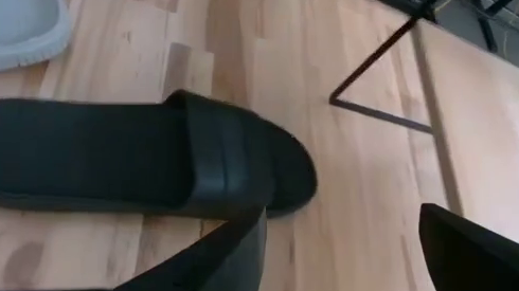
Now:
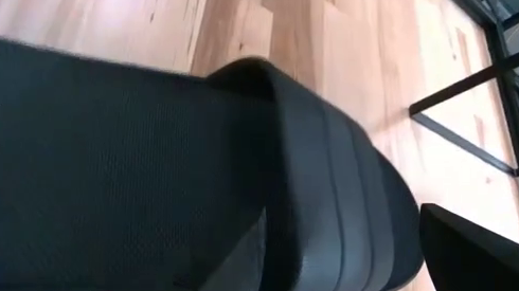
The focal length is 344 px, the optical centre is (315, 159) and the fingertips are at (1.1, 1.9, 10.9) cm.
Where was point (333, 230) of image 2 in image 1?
[219, 181]
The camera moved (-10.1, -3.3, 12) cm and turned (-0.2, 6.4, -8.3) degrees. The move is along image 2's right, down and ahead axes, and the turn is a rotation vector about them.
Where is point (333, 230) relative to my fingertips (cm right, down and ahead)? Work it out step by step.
Match in image 1: (219, 181)
Lens distortion: small
With the camera's turn undone = (219, 181) rotated by (0.2, -6.4, 8.3) degrees = (174, 163)
Parallax in x = 174 - 333 = -159 px
Pixels from centre = 174 - 315 = -141 px
Depth = (focal length * move right - pixels from centre * move ahead) / parallax = (344 * (-10.1) - (-141) * 12) / (-159) = (-3474.4 - (-1692)) / (-159) = -1782.4 / (-159) = 11.2 cm
Right of the camera = (x - centre x) * depth / focal length = (333 - 315) * 11.2 / 344 = 0.6 cm
Down from the camera = (y - centre y) * depth / focal length = (230 - 159) * 11.2 / 344 = 2.3 cm
Offset = (right, down, depth) - fingertips = (0.6, 2.3, 11.2) - (1.1, 1.9, 10.9) = (-0.5, 0.4, 0.3) cm
Would closing now pinch that exact spot? yes
